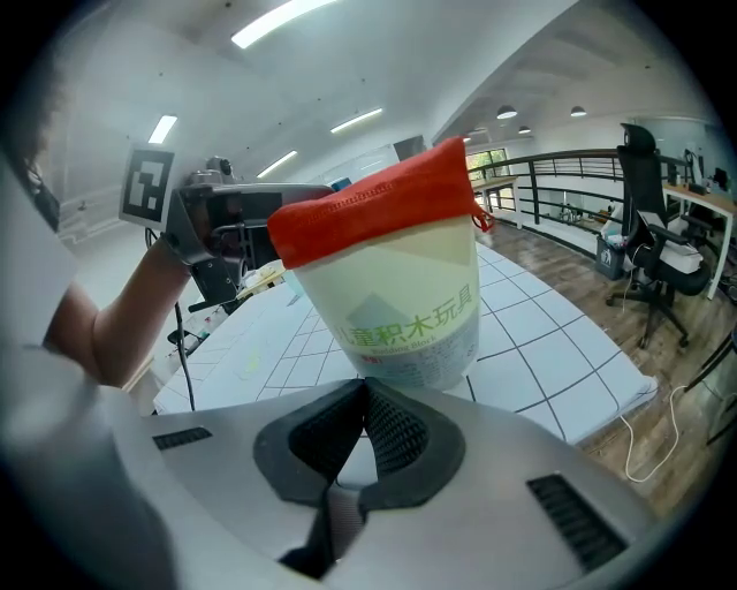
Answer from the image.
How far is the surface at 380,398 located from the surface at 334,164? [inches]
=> 209.0 in
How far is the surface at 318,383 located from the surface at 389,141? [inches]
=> 210.0 in
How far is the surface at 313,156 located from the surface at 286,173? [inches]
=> 35.1 in
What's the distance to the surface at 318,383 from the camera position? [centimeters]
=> 21.6 cm
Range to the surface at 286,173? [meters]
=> 3.969 m
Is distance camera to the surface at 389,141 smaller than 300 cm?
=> no
